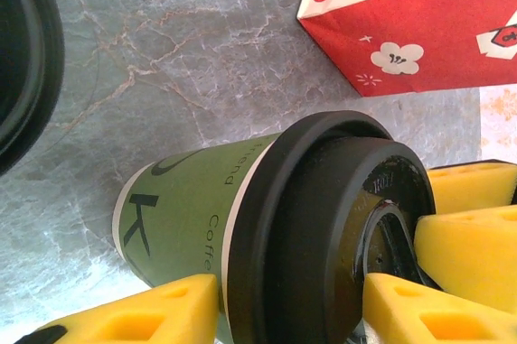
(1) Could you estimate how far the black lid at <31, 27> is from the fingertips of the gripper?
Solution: The fingertips are 9.9 cm from the black lid at <31, 27>.
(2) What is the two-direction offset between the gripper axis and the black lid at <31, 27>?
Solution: To center the black lid at <31, 27> on the tool axis, the gripper moves 7.0 cm left and 6.3 cm up.
